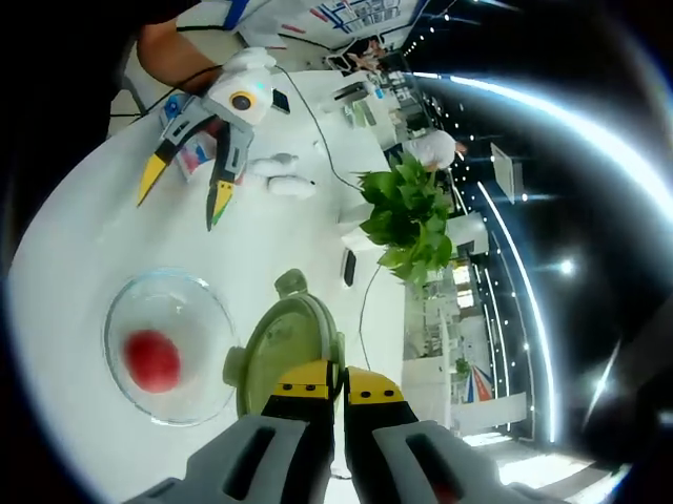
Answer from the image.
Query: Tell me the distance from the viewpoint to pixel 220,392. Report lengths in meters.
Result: Approx. 0.231 m
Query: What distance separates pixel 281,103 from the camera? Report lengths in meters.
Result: Approx. 0.487 m
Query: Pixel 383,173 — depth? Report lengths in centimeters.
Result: Approx. 44.3 cm
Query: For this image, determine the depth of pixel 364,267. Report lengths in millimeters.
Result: Approx. 772 mm
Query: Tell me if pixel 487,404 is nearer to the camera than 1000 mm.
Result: Nope
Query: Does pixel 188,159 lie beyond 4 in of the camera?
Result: Yep
